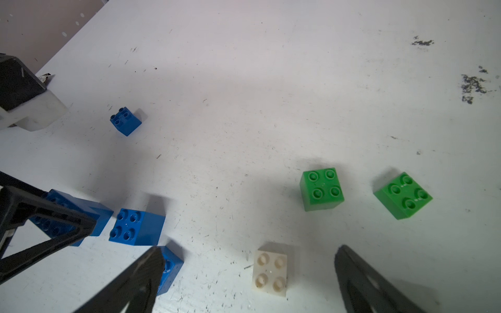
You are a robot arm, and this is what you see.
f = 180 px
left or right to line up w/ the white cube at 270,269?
Going by the photo, right.

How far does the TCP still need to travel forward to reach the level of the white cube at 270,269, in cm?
About 4.0 cm, forward only.

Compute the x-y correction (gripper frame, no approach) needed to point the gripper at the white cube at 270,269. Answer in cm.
Go 1.9 cm right and 7.6 cm down.

